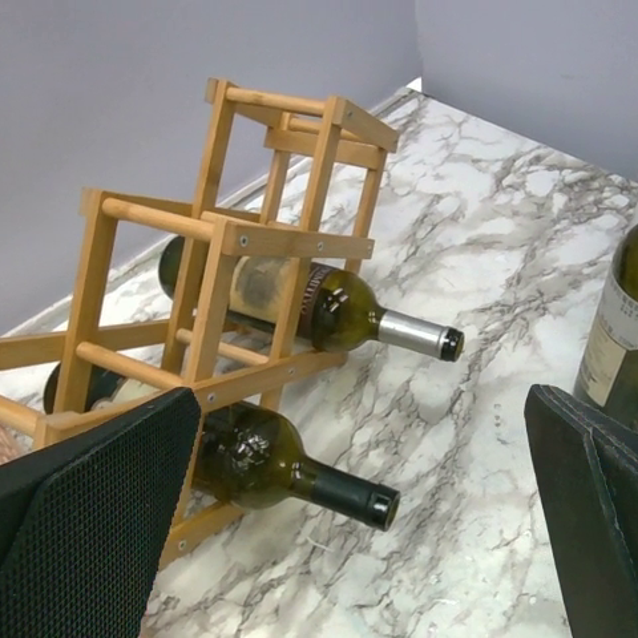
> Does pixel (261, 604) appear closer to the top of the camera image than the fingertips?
Nope.
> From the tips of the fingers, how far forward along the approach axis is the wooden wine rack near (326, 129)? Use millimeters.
318
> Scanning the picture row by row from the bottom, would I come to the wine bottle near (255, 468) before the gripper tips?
Yep.
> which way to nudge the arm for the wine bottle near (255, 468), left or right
left
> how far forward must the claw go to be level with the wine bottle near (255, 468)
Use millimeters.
102
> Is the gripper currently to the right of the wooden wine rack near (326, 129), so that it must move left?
Yep.
